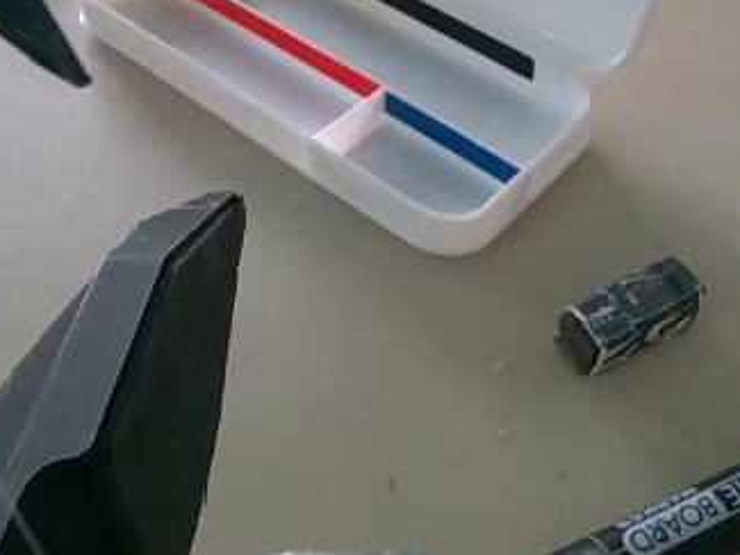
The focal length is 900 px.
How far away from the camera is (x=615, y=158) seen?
0.305m

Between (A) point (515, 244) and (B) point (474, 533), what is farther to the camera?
(A) point (515, 244)

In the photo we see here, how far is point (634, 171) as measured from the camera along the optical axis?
30.1 cm

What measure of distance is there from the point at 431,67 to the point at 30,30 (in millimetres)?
143

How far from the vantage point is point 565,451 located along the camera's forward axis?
0.781ft

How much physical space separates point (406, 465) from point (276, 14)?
0.657 ft

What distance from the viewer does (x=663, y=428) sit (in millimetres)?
241

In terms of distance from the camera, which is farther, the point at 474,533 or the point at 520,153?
the point at 520,153

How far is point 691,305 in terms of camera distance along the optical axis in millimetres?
255

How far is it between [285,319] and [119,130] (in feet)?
0.331

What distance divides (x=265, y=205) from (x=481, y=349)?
0.087m

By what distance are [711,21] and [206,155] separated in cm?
21.0

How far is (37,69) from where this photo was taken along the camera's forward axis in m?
0.336

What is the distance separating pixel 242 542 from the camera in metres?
0.224

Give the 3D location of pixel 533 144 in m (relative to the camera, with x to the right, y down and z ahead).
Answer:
(0.057, -0.047, 0.309)

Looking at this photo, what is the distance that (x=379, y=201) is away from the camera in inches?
11.22

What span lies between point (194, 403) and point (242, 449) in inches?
5.45

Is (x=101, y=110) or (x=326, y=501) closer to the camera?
(x=326, y=501)

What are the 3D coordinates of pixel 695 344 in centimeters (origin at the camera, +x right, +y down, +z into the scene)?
(9.4, 2.0, 25.8)

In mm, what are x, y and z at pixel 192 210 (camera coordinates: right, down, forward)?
(-22, -9, 113)

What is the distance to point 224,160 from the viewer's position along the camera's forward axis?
0.308 metres
